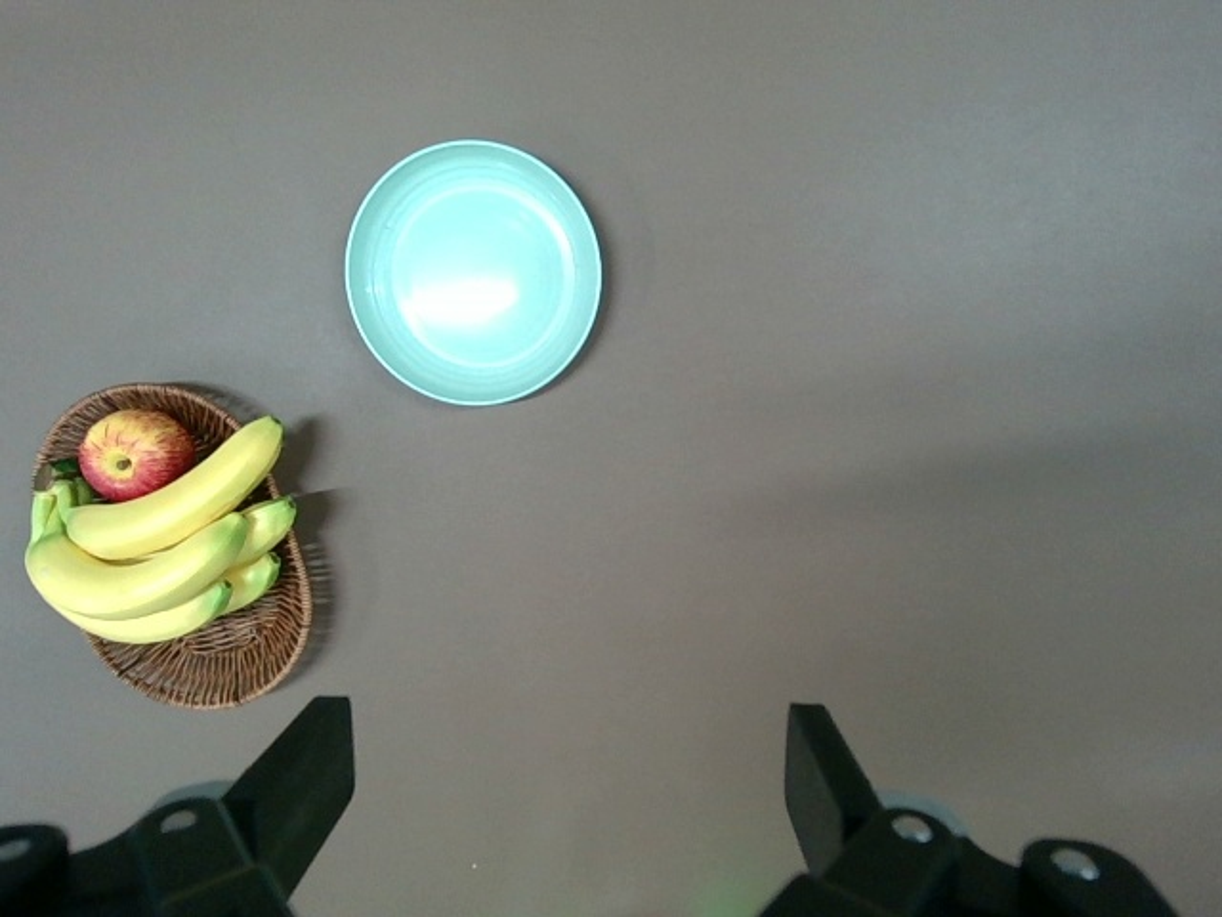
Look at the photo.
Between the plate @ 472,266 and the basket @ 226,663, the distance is 40 cm.
